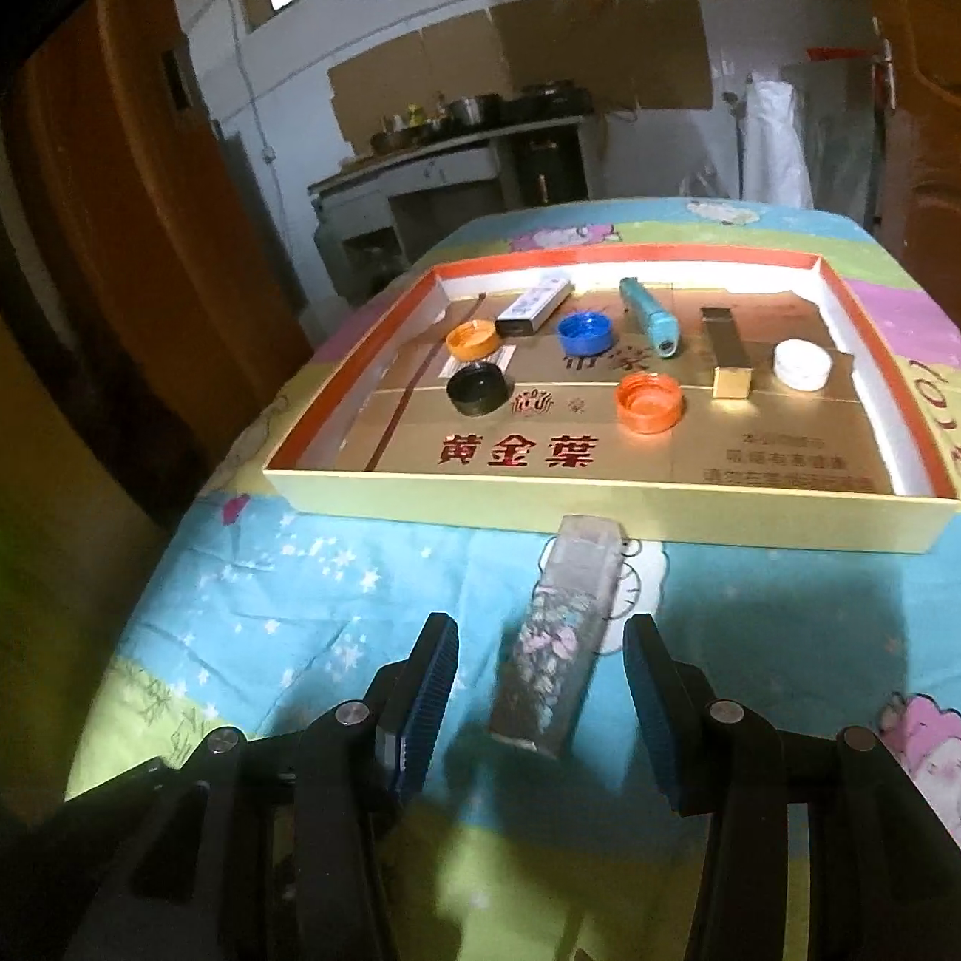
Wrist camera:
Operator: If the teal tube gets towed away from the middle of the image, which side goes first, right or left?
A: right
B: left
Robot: A
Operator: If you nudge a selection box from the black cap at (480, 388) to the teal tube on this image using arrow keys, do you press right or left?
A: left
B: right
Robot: B
